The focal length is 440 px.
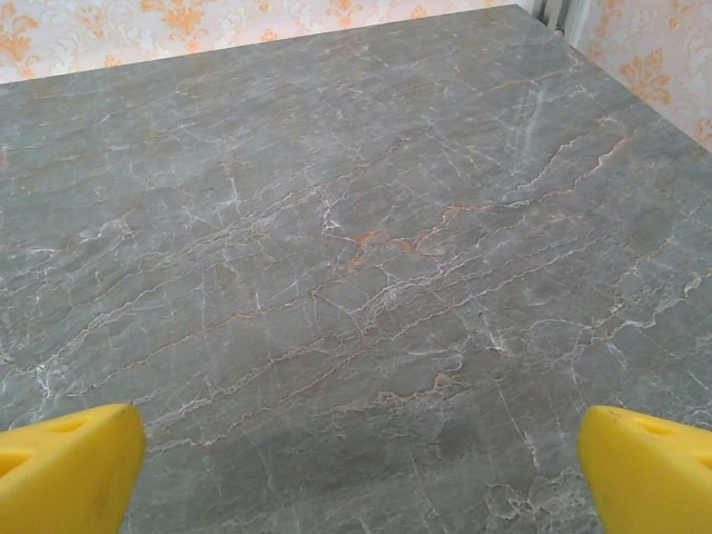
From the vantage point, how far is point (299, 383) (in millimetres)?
171

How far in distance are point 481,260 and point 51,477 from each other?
0.580ft

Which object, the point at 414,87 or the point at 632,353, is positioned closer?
the point at 632,353

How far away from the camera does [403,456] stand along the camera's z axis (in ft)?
0.49

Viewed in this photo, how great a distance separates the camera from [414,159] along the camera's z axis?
25.9cm

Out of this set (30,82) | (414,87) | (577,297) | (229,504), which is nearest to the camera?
(229,504)

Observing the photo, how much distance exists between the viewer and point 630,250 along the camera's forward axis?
204 millimetres

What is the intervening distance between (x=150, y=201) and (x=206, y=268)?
6.9 centimetres

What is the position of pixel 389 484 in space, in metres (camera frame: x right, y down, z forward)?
(0.010, 0.074, 0.145)

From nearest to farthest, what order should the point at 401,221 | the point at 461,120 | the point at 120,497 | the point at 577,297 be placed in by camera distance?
the point at 120,497 → the point at 577,297 → the point at 401,221 → the point at 461,120

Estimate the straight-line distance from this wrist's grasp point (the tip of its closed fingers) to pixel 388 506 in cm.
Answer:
6.5

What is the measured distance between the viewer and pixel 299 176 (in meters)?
0.26

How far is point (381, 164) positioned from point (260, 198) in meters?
0.07

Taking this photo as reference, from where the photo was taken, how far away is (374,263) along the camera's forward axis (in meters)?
0.21

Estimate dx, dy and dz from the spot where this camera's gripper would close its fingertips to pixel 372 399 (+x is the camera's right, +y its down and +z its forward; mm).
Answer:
(4, 17, 71)

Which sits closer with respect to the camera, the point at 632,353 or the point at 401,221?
the point at 632,353

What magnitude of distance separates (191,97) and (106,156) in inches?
3.18

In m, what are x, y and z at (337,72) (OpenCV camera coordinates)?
(-0.018, -0.149, 0.339)

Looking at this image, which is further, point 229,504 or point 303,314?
point 303,314

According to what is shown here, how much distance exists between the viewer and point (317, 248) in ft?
0.71

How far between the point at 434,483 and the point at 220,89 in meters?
0.31

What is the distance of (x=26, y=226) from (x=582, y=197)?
307 millimetres

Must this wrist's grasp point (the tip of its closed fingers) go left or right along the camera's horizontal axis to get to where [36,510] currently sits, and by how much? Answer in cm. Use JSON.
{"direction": "left", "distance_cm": 5.0}

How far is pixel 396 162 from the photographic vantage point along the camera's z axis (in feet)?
0.85

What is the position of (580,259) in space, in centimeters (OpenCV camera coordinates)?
(10.3, -0.2, 20.2)

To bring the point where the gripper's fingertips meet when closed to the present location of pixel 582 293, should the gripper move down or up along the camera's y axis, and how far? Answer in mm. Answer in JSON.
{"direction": "up", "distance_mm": 22}

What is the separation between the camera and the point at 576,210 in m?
0.22
